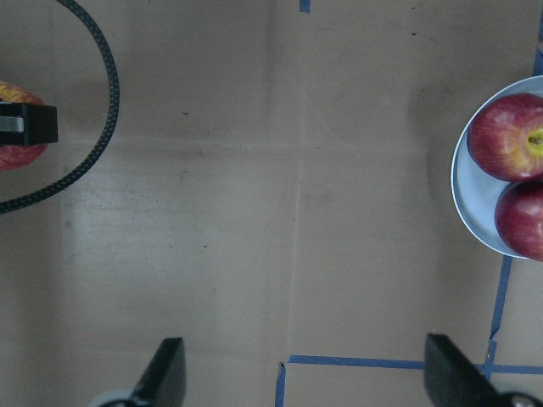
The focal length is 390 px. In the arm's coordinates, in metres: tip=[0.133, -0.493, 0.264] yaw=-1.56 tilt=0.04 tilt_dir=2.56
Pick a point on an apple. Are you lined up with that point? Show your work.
Apple: pixel (506, 131)
Going straight down, the gripper lands at: (290, 227)
Error right in the image ≈ 0.184 m
Error up in the image ≈ 0.094 m
Image right, in the arm's axes = (cos(yaw), sin(yaw)) = (cos(-1.56), sin(-1.56)) = (0.011, -1.000)
Image up, in the arm's axes = (-sin(yaw), cos(yaw)) = (1.000, 0.011)
Move = error right × image right + error up × image up = 0.184 × (0.011, -1.000) + 0.094 × (1.000, 0.011) = (0.096, -0.183) m
New position = tip + move = (0.133, -0.493) + (0.096, -0.183) = (0.229, -0.676) m
Length of the move = √(0.096² + (-0.183)²) = 0.207 m
Lined up (within 0.02 m)? 0.207 ≥ 0.02, so no
